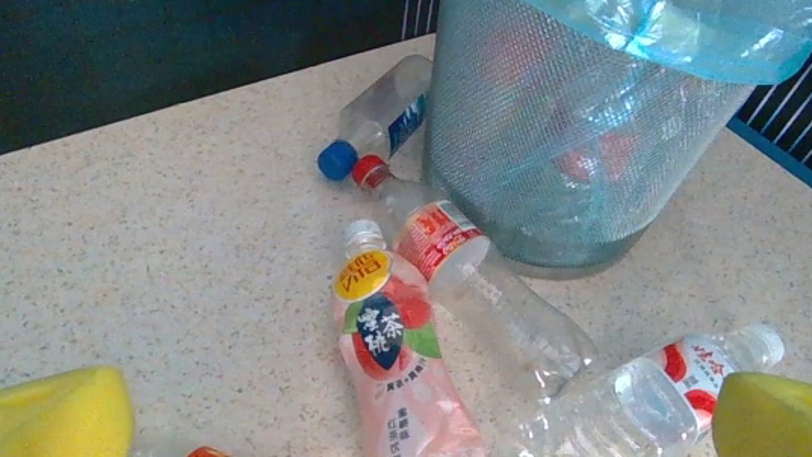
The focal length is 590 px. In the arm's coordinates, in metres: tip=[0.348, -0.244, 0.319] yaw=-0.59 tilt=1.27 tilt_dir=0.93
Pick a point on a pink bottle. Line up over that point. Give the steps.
Pink bottle: pixel (422, 441)
Spot straight below the gripper: below the image
Offset right in the image ≈ 0.039 m
Offset up in the image ≈ 0.091 m
Image right, in the arm's axes = (cos(yaw), sin(yaw)) = (cos(-0.59), sin(-0.59)) = (0.831, -0.556)
Image up, in the arm's axes = (-sin(yaw), cos(yaw)) = (0.556, 0.831)
Move = offset right × image right + offset up × image up = 0.039 × (0.831, -0.556) + 0.091 × (0.556, 0.831) = (0.083, 0.054) m
Target = tip + move = (0.348, -0.244) + (0.083, 0.054) = (0.431, -0.190) m
Length of the move = √(0.083² + 0.054²) = 0.099 m
Lined up before moving (within 0.02 m)? 0.099 ≥ 0.02, so no
